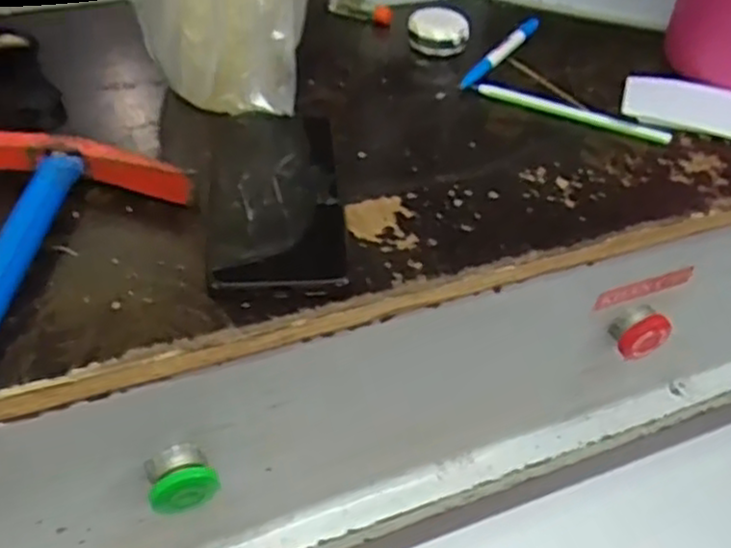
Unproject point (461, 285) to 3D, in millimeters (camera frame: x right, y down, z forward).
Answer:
(54, 6, 428)

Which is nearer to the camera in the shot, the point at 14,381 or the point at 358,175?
the point at 14,381

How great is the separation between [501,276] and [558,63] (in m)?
0.263

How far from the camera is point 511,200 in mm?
477

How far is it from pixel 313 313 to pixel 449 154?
0.174 metres

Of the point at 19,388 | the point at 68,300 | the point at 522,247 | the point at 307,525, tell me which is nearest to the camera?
the point at 19,388

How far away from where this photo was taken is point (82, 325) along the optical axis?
383mm

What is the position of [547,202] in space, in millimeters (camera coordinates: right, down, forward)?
(113, -44, 479)

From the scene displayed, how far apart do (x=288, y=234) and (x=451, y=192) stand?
170 mm

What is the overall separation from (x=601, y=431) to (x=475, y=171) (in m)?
0.261

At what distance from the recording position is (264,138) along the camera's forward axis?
1.748ft

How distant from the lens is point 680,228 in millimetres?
477

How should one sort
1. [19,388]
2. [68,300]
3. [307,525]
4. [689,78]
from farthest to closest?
[689,78]
[307,525]
[68,300]
[19,388]

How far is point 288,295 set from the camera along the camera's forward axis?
0.400 m

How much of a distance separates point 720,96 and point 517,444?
305 mm

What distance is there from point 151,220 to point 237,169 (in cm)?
11.2

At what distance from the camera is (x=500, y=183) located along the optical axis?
1.606 feet

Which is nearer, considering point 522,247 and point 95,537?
point 522,247

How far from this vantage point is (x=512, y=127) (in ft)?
1.791

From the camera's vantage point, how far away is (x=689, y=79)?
0.599m

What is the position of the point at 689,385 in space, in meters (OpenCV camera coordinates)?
(0.280, 0.097, 0.664)

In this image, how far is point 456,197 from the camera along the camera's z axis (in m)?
0.479

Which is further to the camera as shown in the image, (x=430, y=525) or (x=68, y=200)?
(x=430, y=525)
